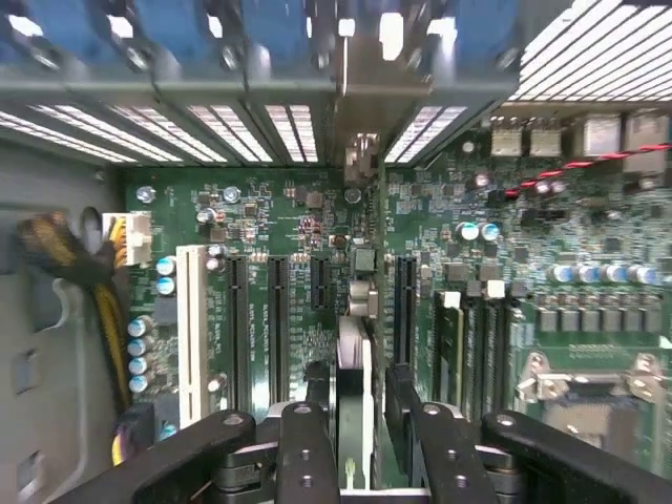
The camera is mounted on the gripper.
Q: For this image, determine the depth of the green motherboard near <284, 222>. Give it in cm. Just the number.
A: 20.1
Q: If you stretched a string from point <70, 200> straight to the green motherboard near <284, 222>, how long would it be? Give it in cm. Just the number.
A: 9.0
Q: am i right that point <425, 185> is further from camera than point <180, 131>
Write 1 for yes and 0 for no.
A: 1
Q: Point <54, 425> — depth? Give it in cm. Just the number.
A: 16.0
